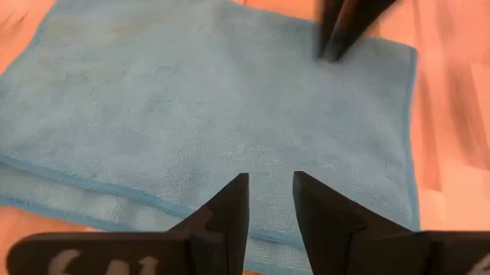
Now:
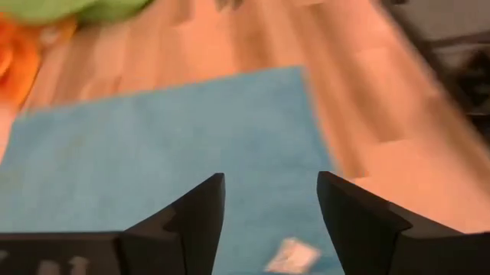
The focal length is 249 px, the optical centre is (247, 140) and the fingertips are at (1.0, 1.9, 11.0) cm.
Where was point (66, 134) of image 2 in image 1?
[134, 10]
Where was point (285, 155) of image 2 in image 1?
[366, 135]
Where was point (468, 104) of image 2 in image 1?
out of view
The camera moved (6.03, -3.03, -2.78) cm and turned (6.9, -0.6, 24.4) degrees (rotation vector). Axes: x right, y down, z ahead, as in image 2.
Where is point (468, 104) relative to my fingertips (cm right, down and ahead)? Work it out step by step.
Same point in image 1: out of view, so can't triangulate
Depth by eye ≈ 20.2 cm
Right of the camera ≈ 18.3 cm
Down from the camera ≈ -3.0 cm
From the fingertips = (right, down, depth) - fingertips = (18.3, -3.0, 20.2) - (1.0, 1.9, 11.0) = (17.3, -4.9, 9.2) cm
Between the fingers? no
